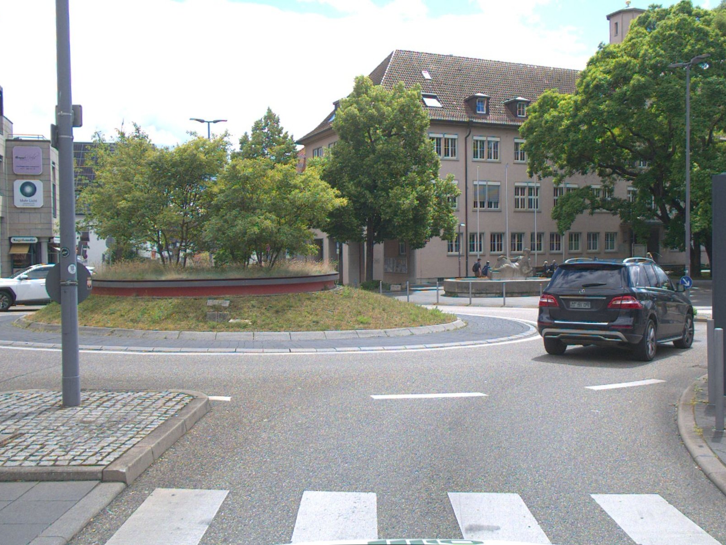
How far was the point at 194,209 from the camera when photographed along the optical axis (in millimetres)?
19800

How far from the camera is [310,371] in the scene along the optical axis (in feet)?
35.8

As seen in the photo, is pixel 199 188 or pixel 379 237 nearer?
pixel 199 188

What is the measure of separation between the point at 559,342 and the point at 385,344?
357cm

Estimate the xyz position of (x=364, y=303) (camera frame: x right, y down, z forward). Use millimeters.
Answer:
(27, 765, 18972)

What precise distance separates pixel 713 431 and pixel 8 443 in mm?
6185

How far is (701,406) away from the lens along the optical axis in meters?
8.09

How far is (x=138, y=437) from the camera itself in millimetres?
5955

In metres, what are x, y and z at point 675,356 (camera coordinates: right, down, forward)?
(5.88, 1.51, 13.61)

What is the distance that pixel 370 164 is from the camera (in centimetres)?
4216

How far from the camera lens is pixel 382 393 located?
354 inches

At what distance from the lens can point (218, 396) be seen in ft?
28.4

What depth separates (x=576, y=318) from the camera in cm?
1265

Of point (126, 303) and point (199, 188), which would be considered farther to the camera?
point (199, 188)

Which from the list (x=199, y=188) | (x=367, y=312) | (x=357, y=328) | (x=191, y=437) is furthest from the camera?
(x=199, y=188)

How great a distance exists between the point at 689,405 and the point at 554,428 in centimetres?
208

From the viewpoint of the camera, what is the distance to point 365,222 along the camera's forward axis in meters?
44.1

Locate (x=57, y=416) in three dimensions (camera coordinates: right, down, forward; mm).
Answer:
(-2781, 1248, 6786)

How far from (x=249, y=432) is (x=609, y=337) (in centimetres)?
754

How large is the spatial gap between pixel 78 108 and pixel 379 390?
184 inches

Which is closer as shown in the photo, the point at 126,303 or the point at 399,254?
the point at 126,303

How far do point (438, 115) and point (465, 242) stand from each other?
9.32 m

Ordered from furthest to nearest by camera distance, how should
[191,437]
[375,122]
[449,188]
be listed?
1. [449,188]
2. [375,122]
3. [191,437]
